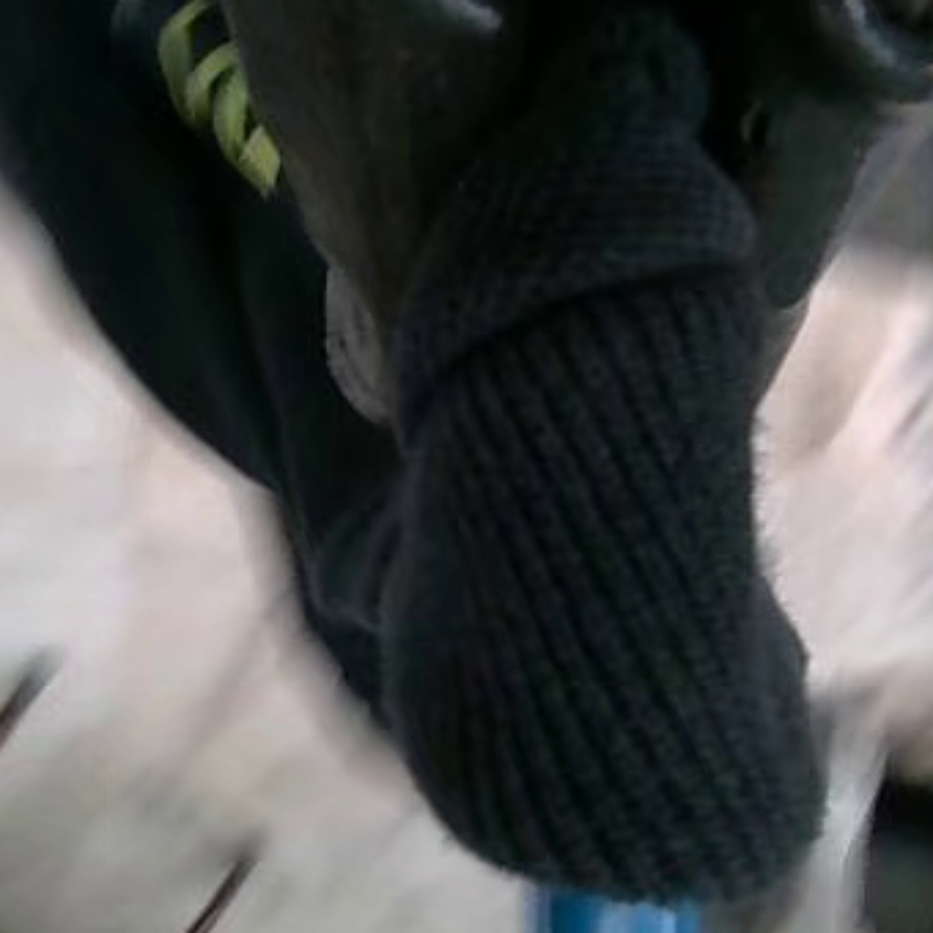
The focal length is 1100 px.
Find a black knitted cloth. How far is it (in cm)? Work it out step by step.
Location: (596, 659)
Edges: (530, 112), (621, 894)
Span in pixels = sqrt((621 - 530)^2 + (894 - 112)^2) = 787 px
True span ≈ 3.9 cm
Depth = focal length * true span / span in pixels = 1100 * 3.9 / 787 = 5.5 cm
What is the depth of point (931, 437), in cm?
117.4
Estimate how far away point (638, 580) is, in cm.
5.1
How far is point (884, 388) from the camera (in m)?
1.108
